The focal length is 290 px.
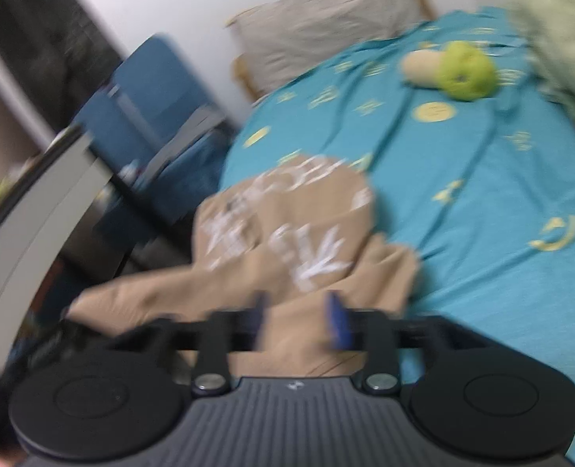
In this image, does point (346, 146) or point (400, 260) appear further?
point (346, 146)

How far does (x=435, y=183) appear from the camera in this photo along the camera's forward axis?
0.981ft

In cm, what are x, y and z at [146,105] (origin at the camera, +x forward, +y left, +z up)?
(120.2, 68.9, 61.6)

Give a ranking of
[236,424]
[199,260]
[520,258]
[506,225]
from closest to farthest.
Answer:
1. [236,424]
2. [520,258]
3. [506,225]
4. [199,260]

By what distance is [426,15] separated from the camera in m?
0.768

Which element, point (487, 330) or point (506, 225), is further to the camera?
point (506, 225)

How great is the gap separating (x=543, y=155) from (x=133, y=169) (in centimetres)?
150.2

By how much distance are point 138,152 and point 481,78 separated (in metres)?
1.479

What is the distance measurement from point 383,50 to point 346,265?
29.61 inches

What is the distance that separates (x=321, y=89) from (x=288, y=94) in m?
0.155

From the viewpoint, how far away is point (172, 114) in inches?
49.04

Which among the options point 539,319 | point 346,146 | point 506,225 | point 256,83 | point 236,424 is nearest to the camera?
point 236,424

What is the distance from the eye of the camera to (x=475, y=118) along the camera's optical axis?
0.344 metres

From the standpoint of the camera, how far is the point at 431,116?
0.400 m

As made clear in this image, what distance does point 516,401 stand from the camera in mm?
39

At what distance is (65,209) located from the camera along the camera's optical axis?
1.880ft

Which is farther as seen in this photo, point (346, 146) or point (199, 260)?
point (346, 146)

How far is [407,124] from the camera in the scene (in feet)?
1.366

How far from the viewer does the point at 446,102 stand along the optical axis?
1.344ft

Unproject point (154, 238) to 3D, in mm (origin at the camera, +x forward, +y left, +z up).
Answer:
(1249, 611, -25)

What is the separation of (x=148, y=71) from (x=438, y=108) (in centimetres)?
127.2

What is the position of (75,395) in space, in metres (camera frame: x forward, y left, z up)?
(0.043, 0.045, -0.035)

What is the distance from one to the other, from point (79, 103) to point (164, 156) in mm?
929
